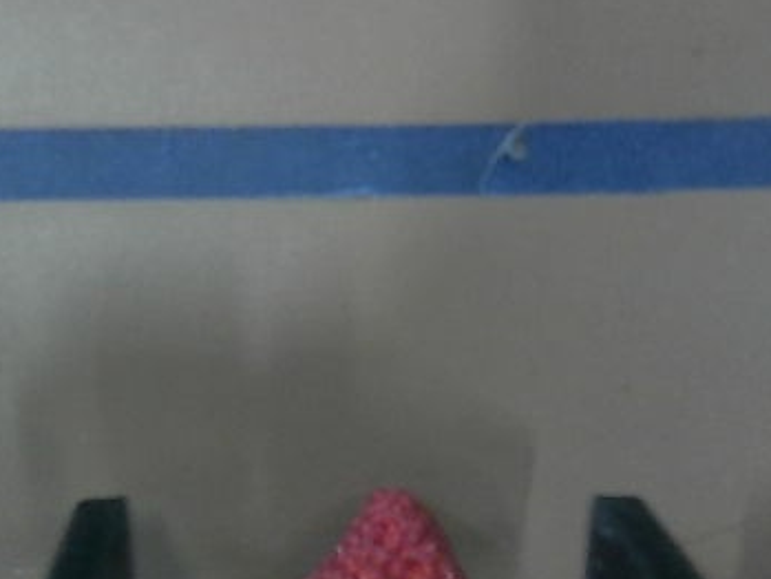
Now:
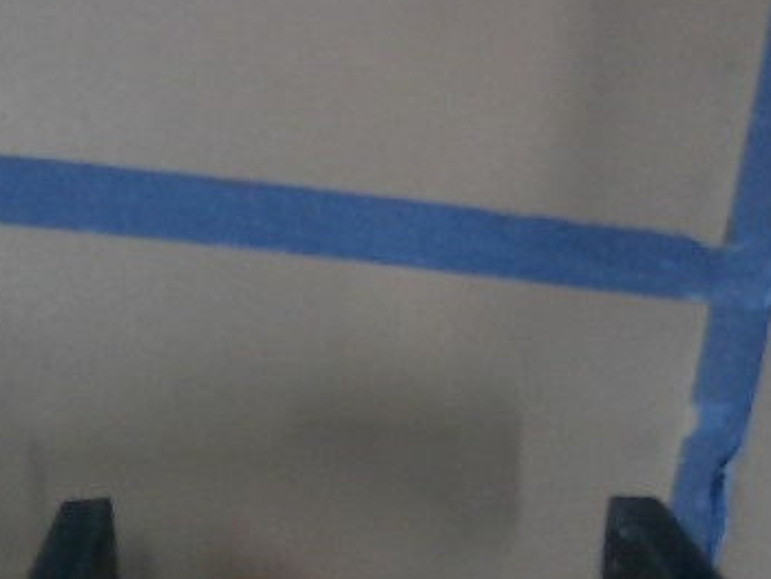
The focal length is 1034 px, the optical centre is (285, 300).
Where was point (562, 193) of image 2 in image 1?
out of view
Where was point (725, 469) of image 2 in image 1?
out of view
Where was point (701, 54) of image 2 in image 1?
out of view
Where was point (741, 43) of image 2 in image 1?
out of view
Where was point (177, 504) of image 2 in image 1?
out of view
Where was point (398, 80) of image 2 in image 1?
out of view
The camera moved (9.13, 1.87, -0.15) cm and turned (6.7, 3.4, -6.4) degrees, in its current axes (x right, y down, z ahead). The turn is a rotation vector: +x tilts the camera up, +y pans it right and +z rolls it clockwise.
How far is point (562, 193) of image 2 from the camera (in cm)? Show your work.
Match in image 1: out of view, so can't triangulate
Estimated depth ≈ 15.0 cm
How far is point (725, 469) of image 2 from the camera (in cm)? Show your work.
Match in image 1: out of view, so can't triangulate
Estimated depth ≈ 15.9 cm
